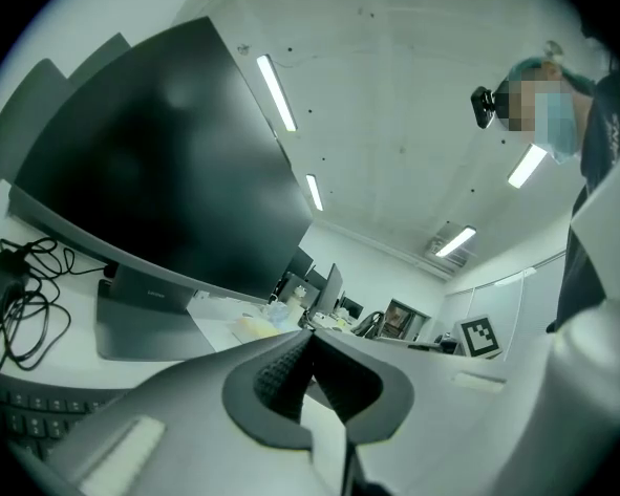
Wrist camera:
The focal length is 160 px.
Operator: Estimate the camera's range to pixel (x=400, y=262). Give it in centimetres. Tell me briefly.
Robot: Around 412 cm.
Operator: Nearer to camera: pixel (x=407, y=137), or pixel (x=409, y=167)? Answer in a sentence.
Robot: Pixel (x=407, y=137) is nearer the lens.
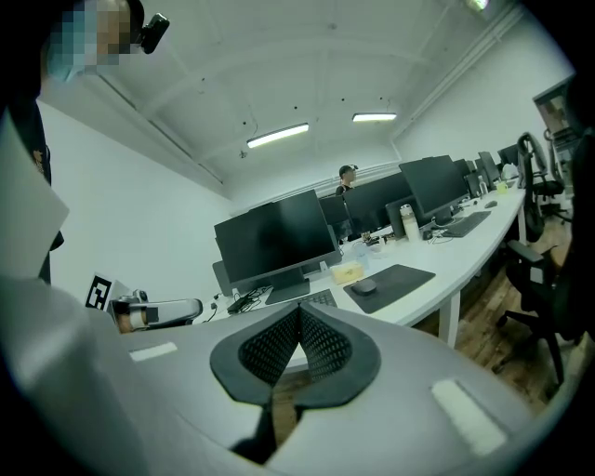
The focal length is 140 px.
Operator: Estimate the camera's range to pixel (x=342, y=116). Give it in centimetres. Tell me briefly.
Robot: Around 273 cm.
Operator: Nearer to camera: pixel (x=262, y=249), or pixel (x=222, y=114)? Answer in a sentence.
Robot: Pixel (x=262, y=249) is nearer the lens.
